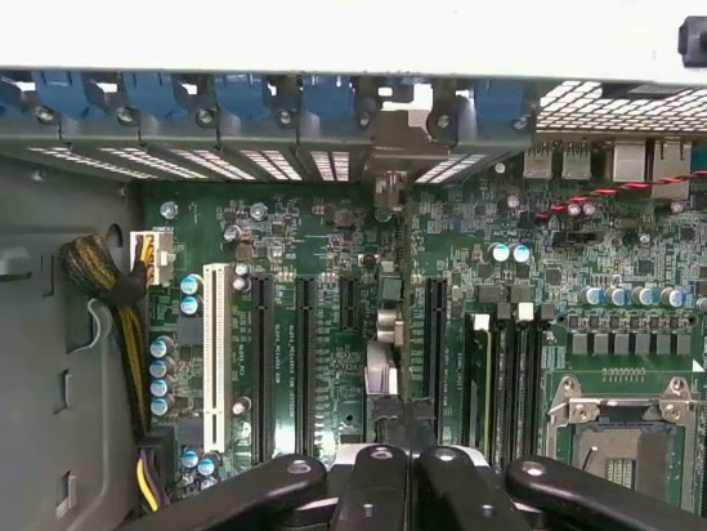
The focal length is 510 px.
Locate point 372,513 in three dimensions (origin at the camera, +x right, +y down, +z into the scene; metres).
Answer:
(0.003, 0.040, 0.082)

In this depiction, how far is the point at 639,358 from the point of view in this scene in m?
0.244

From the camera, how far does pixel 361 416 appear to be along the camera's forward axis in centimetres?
24.3

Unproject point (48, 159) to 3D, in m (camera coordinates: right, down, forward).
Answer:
(-0.092, -0.032, 0.154)

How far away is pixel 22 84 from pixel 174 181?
109 millimetres

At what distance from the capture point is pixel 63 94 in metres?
0.118

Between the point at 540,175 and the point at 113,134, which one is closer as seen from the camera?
the point at 113,134

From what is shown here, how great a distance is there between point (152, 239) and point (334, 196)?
0.269 ft

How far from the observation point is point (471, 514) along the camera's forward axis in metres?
0.083

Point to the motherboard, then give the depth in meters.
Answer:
(345, 268), 0.240 meters

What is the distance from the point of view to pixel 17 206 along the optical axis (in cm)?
15.8

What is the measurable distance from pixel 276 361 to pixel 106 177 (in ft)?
0.356

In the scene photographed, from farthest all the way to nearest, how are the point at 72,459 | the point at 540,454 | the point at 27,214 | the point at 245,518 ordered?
the point at 540,454
the point at 72,459
the point at 27,214
the point at 245,518

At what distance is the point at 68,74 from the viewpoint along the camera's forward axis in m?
0.115

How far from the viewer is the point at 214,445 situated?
0.231m

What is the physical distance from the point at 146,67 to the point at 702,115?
18.0 centimetres

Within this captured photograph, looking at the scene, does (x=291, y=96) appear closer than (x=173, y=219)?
Yes

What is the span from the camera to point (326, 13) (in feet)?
0.290
